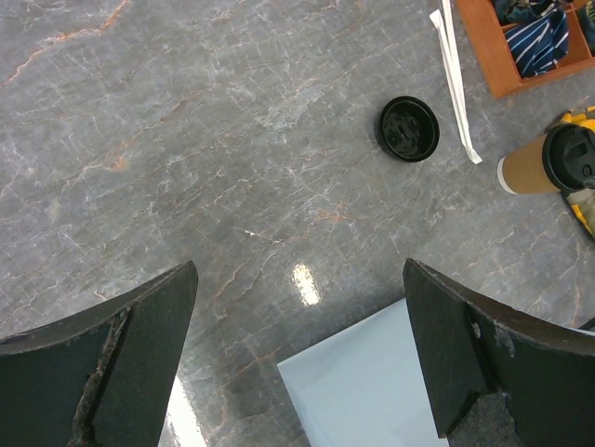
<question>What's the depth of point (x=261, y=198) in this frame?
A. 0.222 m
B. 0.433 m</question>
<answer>B</answer>
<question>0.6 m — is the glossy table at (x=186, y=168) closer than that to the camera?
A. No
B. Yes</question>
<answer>B</answer>
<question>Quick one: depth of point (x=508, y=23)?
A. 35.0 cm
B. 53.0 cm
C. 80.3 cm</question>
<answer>B</answer>
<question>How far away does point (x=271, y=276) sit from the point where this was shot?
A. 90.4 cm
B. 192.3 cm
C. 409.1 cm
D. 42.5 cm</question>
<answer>D</answer>
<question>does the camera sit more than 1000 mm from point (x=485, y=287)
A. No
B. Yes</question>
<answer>A</answer>
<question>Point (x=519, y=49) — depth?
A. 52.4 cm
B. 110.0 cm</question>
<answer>A</answer>
